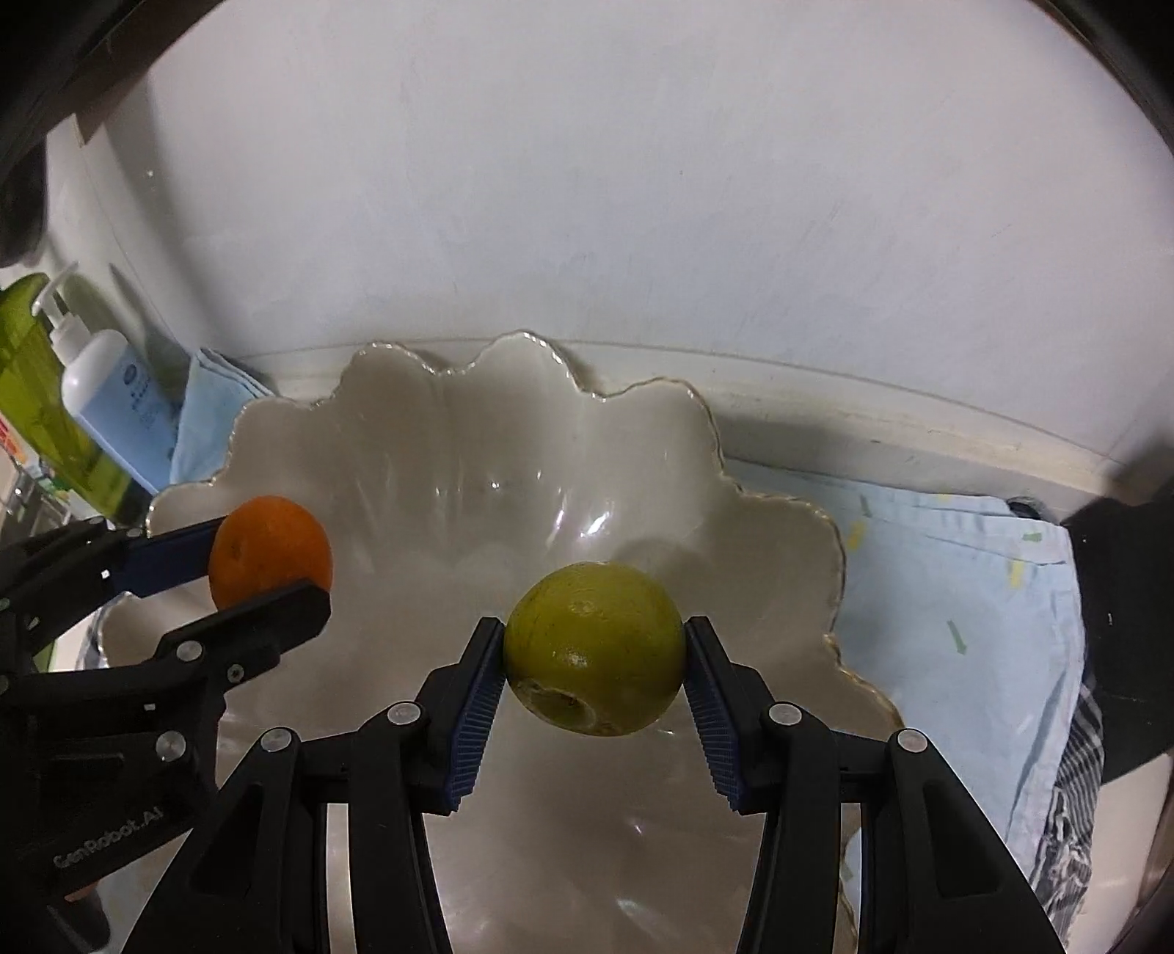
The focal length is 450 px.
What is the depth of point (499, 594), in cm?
17.2
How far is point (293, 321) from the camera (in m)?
0.17
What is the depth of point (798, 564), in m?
0.12
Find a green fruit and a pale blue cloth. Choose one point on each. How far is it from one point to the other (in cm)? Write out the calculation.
Green fruit: pixel (596, 648), depth: about 9.7 cm
Pale blue cloth: pixel (954, 588), depth: about 15.5 cm
Difference in the image plane: about 16.4 cm
Depth difference = 15.5 - 9.7 = 5.8 cm
Total distance = sqrt(difference in the image plane^2 + depth difference^2) = sqrt(16.4^2 + 5.8^2) = 17.4 cm
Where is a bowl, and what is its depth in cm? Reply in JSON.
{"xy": [412, 412], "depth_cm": 17.0}
